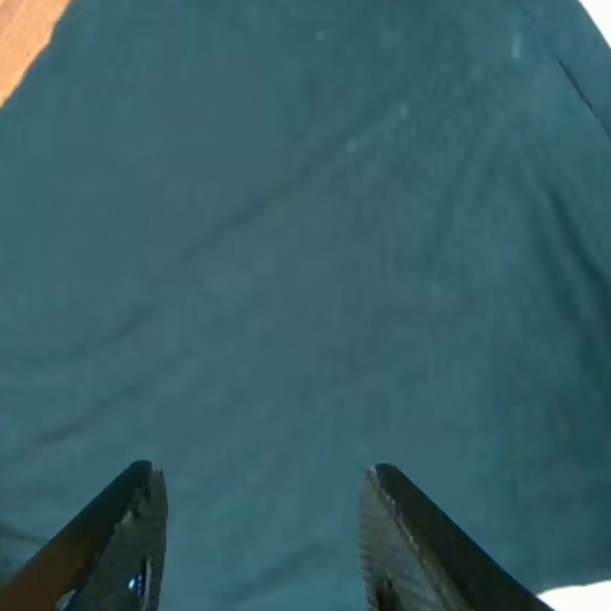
need to line the fingers up with the black cloth at (299,255), which way, left or right?
(A) right (B) left
=> A
